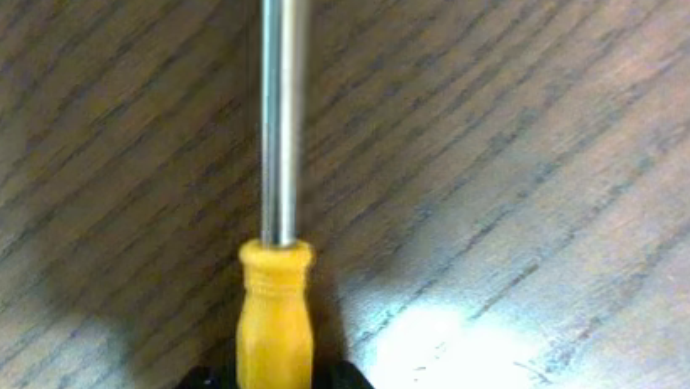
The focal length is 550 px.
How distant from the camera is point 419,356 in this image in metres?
0.10

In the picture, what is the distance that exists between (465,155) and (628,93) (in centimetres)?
2.6

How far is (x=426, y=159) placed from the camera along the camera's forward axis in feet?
0.29

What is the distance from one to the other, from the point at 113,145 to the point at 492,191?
60mm

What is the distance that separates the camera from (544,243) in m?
0.09

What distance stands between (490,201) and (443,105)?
0.02 meters

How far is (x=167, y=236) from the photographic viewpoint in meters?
0.09

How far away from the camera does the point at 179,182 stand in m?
0.08

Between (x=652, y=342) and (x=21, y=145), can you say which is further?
(x=652, y=342)

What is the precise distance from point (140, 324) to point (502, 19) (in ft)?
0.24

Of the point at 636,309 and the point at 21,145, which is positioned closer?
the point at 21,145

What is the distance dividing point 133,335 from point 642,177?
0.283ft

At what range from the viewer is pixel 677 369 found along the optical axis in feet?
0.34

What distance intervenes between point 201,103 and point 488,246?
0.05m

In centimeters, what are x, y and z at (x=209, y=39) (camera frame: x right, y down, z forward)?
(-2.0, -2.3, 7.8)

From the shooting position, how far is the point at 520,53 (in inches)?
3.36

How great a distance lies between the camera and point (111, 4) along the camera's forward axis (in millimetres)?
75

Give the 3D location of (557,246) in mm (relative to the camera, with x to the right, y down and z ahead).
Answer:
(34, 9, 94)

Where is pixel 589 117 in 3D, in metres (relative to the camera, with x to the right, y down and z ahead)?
(0.037, -0.012, 0.089)

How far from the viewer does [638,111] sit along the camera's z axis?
0.296 feet
